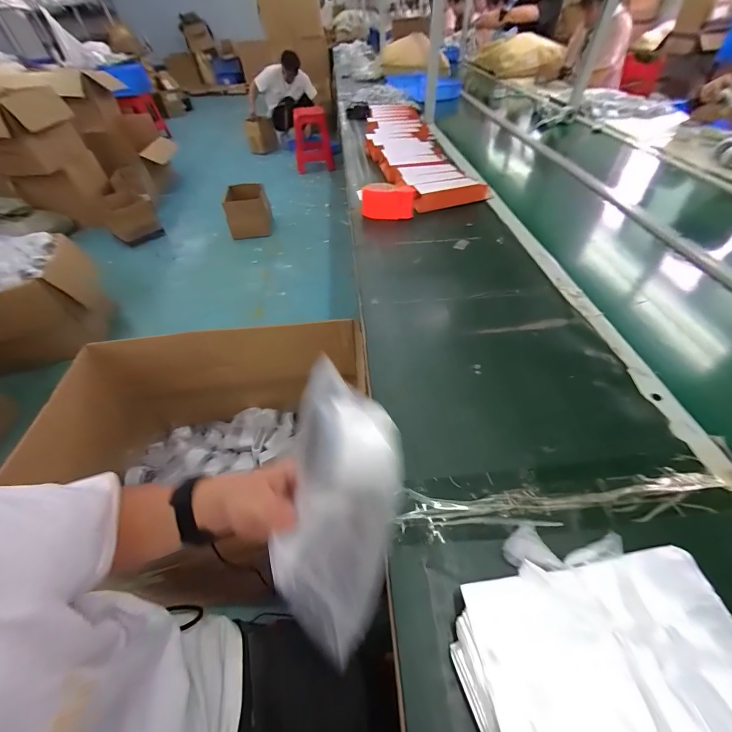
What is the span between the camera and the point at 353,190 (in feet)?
3.37

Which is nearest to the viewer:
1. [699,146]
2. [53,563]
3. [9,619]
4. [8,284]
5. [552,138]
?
[9,619]

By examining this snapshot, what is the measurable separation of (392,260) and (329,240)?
5.584ft

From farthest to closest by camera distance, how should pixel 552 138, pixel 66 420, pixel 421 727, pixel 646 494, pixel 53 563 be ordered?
pixel 552 138, pixel 66 420, pixel 646 494, pixel 421 727, pixel 53 563

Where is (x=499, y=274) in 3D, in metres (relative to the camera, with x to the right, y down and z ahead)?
(0.300, -0.205, 0.727)

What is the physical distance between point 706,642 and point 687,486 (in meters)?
0.17

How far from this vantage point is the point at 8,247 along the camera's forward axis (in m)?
1.43

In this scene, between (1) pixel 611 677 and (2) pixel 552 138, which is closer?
(1) pixel 611 677

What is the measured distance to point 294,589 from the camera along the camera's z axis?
23.9cm

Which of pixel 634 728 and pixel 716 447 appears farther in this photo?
pixel 716 447

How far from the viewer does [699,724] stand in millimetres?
237

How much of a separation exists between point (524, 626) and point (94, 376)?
3.076ft

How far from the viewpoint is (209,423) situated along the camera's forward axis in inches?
39.44

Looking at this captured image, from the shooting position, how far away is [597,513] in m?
0.37

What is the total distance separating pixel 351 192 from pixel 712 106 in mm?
1388

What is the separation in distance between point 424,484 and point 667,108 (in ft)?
6.72

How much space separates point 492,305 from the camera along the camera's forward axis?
62.7 cm

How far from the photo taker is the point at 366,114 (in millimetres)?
1559

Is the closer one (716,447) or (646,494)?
(646,494)

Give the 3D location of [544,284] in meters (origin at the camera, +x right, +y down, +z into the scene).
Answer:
(0.367, -0.167, 0.665)

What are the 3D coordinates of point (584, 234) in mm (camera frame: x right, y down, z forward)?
(1363, -819, 2023)

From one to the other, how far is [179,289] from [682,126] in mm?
2517

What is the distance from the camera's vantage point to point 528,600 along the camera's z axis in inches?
11.64
